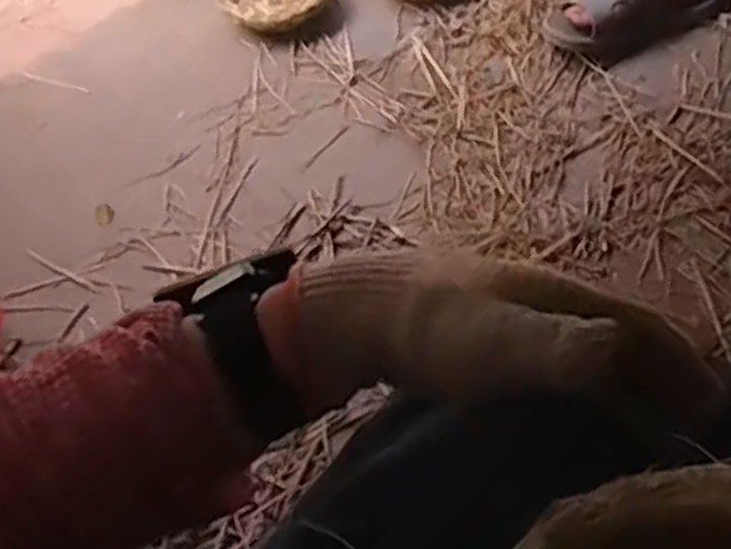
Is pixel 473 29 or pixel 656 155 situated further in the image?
pixel 473 29

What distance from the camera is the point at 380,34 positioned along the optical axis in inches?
51.00

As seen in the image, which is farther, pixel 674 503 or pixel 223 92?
pixel 223 92

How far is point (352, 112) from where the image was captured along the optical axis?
48.28 inches

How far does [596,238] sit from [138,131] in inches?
27.41

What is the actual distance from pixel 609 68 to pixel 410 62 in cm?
29.6

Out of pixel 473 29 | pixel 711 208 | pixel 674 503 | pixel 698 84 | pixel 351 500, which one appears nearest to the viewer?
pixel 674 503

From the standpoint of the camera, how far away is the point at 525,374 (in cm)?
31.6

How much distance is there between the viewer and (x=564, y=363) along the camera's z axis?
0.308 meters

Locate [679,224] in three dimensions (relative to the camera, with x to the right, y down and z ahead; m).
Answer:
(0.394, -0.063, 1.029)

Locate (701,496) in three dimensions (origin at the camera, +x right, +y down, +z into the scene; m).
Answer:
(0.109, 0.071, 0.271)

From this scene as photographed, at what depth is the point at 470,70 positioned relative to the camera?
49.00 inches

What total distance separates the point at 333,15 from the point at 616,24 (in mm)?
442

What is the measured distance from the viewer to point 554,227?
41.32 inches

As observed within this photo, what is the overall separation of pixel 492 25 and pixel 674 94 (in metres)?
0.301

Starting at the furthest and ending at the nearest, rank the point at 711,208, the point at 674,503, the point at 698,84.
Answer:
the point at 698,84 → the point at 711,208 → the point at 674,503

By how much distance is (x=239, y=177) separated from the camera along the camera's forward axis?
3.881 ft

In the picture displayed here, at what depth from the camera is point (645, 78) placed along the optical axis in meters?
1.184

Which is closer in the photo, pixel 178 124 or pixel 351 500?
pixel 351 500

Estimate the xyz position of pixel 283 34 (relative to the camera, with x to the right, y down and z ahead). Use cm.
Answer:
(-12.9, -38.1, 132.5)

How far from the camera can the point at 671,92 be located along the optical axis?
45.80 inches

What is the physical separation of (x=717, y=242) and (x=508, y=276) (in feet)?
2.497

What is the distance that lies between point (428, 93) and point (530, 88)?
14.9 cm
